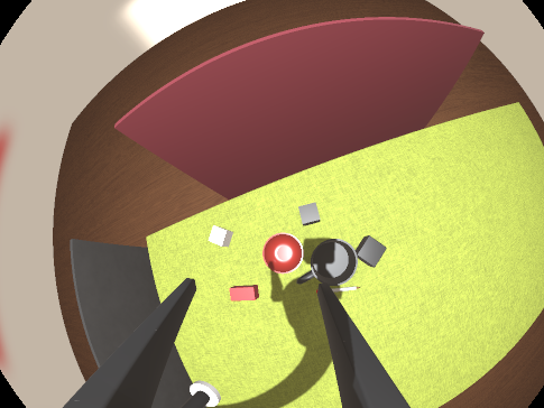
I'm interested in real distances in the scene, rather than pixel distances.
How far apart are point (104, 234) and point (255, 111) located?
2.23m

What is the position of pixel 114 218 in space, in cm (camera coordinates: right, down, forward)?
(-171.9, 14.4, 171.3)

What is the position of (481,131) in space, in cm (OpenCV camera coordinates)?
(65.6, -23.3, 34.5)

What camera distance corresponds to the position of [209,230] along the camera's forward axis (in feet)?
1.50

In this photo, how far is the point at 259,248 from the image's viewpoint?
1.386ft

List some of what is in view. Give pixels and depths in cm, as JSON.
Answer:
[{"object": "pen", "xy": [343, 289], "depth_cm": 35.7}, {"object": "mug", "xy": [332, 262], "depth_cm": 37.9}, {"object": "block", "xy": [243, 293], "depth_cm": 37.7}, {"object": "cube", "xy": [309, 214], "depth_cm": 38.0}, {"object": "bowl", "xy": [283, 252], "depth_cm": 40.5}]

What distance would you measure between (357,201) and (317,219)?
4.05 inches

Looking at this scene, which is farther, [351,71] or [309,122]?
[309,122]

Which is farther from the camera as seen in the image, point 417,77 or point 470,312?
point 417,77

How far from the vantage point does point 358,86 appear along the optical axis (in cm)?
67.5

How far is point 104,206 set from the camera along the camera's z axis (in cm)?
180.6

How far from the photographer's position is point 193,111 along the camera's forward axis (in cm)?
58.0

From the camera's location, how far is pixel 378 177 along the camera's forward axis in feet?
1.31

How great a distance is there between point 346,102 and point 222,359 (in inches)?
40.11

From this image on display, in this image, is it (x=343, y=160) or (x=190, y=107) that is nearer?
(x=343, y=160)

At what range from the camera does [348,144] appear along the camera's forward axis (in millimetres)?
1152

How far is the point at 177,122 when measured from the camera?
59.7 cm

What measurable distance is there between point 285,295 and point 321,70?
687mm
